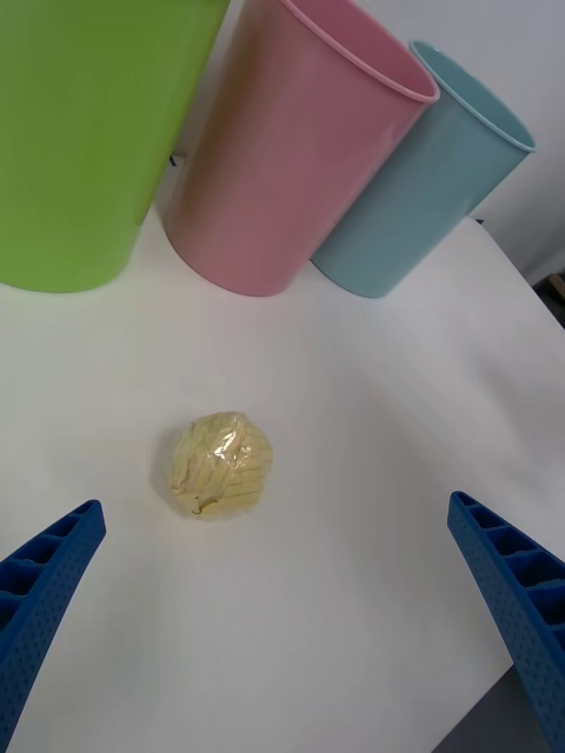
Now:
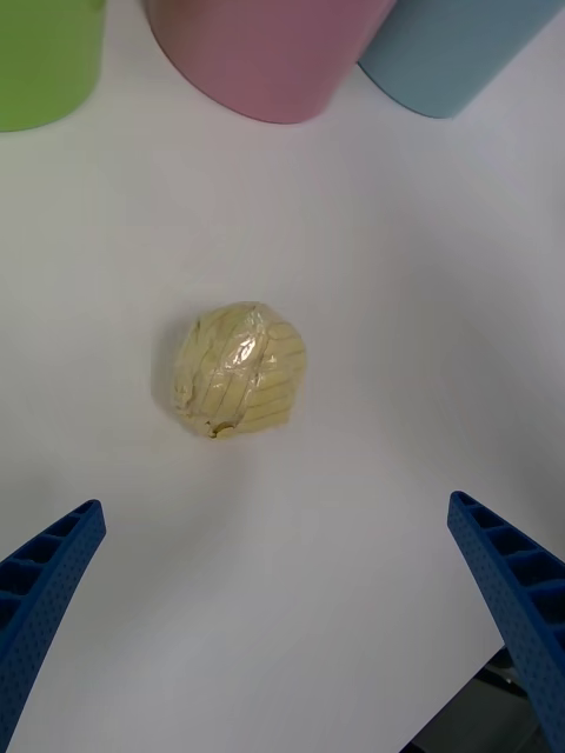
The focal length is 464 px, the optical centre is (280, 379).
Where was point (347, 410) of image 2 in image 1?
[306, 506]
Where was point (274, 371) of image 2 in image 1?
[249, 458]
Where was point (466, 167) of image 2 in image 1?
[397, 331]
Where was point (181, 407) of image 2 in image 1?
[176, 487]
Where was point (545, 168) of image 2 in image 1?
[459, 335]
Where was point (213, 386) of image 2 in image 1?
[204, 466]
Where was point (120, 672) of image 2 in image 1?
[105, 721]
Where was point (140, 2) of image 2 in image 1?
[162, 218]
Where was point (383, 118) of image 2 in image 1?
[332, 295]
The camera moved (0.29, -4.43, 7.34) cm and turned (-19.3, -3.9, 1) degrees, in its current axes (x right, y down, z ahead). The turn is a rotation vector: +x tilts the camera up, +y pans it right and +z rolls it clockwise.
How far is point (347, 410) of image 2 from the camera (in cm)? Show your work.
Same point in image 1: (306, 506)
Lens distortion: small
With the camera's turn undone = (306, 506) rotated by (19.3, 3.9, -1) degrees = (338, 346)
Shift in y = 346 - 410 = -64 px
Pixels from centre = 346 - 379 = -33 px
Depth = (focal length * move down - pixels from centre * move ahead) / shift = (464 * (-4.43) - (-33) * 7.34) / (-64) = (-2055.52 - (-242.22)) / (-64) = -1813.3 / (-64) = 28.3 cm
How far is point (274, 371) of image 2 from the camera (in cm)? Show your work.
Same point in image 1: (249, 458)
Lens distortion: small
With the camera's turn undone = (249, 458) rotated by (19.3, 3.9, -1) degrees = (281, 300)
Shift in y = 300 - 371 = -71 px
Pixels from centre = 300 - 379 = -79 px
Depth = (focal length * move down - pixels from centre * move ahead) / shift = (464 * (-4.43) - (-79) * 7.34) / (-71) = (-2055.52 - (-579.86)) / (-71) = -1475.66 / (-71) = 20.8 cm
